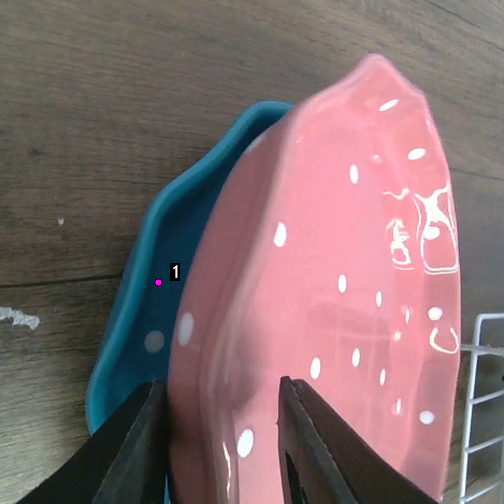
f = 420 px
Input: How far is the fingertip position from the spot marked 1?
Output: 2.3 inches
